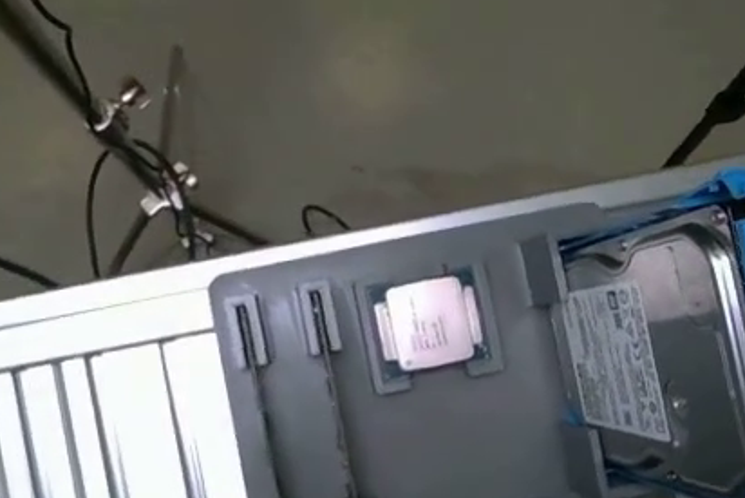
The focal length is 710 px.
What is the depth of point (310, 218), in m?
1.228
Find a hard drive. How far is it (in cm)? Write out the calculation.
Location: (657, 317)
Edge pixels: (637, 229), (691, 488)
Apparent span = √((691 - 637)² + (488 - 229)²) = 265 px
Actual span ≈ 9.7 cm
Depth = focal length × actual span / apparent span = 710 × 9.7 / 265 = 26.0 cm
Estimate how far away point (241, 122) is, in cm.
124.5
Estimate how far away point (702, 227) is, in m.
0.228
